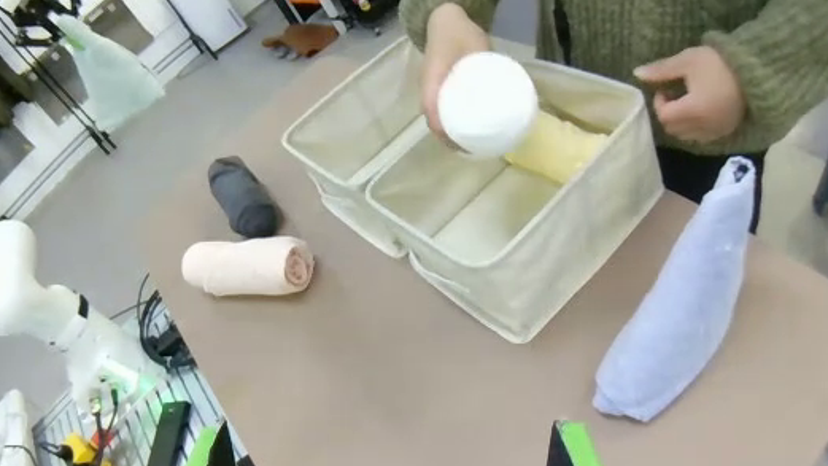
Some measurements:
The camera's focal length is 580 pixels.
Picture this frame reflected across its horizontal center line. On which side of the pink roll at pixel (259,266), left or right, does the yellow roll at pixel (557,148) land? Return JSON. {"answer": "right"}
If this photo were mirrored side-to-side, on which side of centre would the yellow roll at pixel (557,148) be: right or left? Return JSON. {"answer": "left"}
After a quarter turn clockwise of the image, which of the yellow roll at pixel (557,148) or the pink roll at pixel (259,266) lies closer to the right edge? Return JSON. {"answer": "the yellow roll"}
